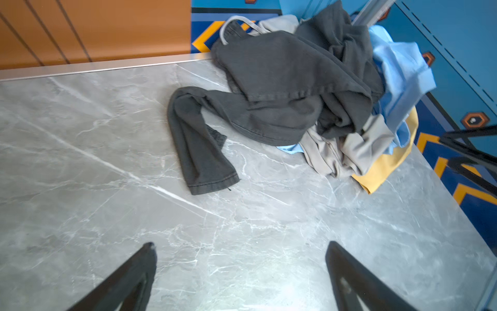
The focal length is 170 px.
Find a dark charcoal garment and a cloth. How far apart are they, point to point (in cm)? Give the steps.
Dark charcoal garment: pixel (285, 76), depth ≈ 36.7 cm
Cloth: pixel (387, 162), depth ≈ 41.2 cm
Difference in the image plane ≈ 30.6 cm
Depth difference = 41.2 − 36.7 = 4.5 cm
Distance = √(difference in the image plane² + depth difference²) = √(30.6² + 4.5²) = 30.9 cm
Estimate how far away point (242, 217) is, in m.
0.301
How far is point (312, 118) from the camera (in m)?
0.350
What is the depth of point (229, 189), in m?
0.311
